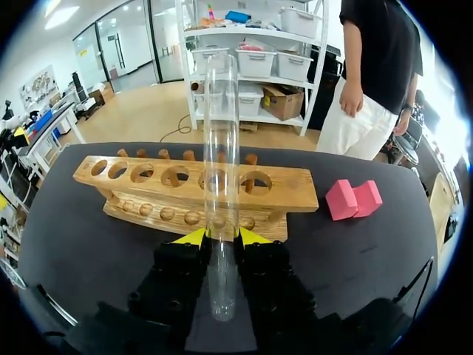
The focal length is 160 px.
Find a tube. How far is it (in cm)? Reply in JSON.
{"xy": [220, 118], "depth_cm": 8.9}
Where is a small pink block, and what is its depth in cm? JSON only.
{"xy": [341, 197], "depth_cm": 15.5}
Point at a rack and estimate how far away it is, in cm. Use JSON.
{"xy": [264, 117], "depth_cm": 138.4}
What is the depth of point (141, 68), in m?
3.156
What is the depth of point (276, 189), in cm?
10.2
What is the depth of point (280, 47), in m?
1.177
